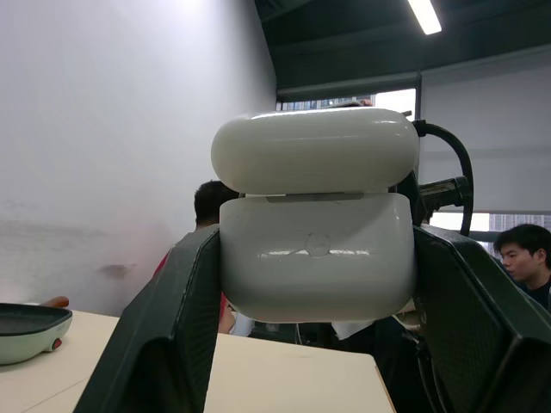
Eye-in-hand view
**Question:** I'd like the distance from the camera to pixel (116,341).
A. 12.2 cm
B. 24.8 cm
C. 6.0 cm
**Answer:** C

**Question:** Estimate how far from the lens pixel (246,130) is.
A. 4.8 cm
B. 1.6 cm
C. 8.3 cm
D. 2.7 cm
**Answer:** C

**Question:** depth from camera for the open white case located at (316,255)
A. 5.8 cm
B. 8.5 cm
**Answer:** B

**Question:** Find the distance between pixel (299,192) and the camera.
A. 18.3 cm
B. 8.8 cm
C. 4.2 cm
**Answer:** B

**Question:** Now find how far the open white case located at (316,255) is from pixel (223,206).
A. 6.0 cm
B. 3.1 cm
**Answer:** B

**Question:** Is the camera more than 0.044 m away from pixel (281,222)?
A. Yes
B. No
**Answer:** A

